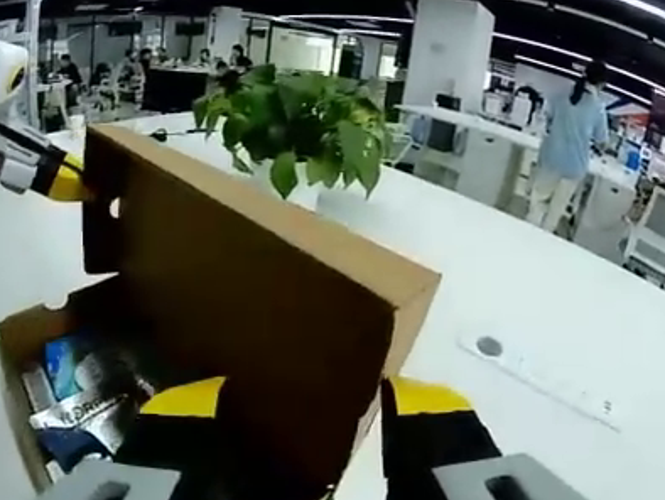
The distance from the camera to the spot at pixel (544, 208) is 8 ft.
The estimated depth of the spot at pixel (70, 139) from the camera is 3 ft.
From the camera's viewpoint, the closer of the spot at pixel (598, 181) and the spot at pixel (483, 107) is the spot at pixel (598, 181).
